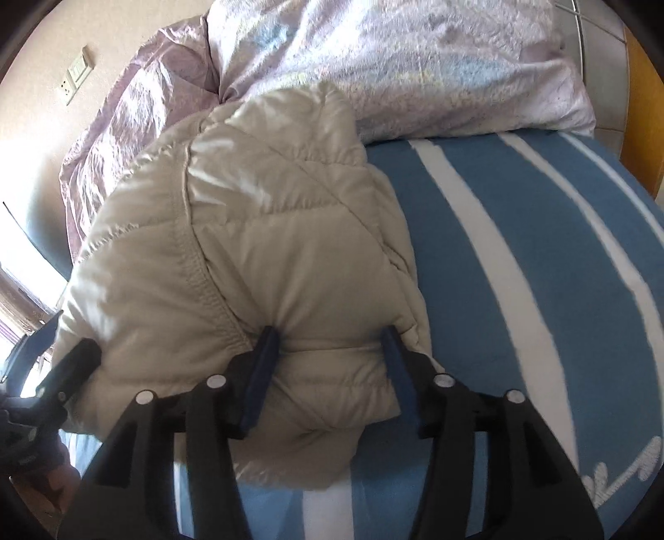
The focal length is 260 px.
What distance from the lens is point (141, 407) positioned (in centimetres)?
5.7

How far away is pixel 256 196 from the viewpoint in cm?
12.8

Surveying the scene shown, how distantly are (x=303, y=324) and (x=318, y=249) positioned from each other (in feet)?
0.115

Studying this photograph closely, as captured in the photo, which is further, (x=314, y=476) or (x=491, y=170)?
(x=491, y=170)

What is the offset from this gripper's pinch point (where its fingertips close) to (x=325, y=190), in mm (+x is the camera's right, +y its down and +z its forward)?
(-4, -79, 2)

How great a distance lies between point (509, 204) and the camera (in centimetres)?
18.1

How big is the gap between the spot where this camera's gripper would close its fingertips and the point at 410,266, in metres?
0.060

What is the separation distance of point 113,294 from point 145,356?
0.125ft

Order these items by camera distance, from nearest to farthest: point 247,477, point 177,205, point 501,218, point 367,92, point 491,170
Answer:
1. point 247,477
2. point 177,205
3. point 501,218
4. point 491,170
5. point 367,92

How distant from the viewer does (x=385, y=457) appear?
0.107m

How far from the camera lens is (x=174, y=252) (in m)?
0.115

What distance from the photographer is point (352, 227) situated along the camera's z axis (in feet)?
0.407

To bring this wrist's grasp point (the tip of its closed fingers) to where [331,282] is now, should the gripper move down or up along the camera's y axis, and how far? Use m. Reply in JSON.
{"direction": "up", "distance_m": 0.031}

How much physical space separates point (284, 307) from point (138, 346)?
7.5 centimetres

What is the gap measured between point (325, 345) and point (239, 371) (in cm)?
4.4

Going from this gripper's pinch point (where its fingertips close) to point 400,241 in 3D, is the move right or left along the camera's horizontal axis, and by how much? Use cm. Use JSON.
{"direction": "right", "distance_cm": 3.9}

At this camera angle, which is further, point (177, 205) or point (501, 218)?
point (501, 218)

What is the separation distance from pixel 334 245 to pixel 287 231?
2.4 centimetres

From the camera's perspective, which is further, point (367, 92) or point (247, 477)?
point (367, 92)

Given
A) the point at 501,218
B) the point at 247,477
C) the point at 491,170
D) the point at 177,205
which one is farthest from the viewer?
the point at 491,170

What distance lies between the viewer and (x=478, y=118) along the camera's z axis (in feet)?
0.779

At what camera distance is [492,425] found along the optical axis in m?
0.061

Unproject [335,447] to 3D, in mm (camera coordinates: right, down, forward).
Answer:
(3, 86, 103)

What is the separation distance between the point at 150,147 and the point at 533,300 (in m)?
0.329

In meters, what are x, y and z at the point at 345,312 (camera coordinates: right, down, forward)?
(0.007, 0.019, 0.115)

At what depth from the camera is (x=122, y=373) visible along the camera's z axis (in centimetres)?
8.4

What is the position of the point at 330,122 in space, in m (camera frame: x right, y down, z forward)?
(0.000, -0.101, 0.153)
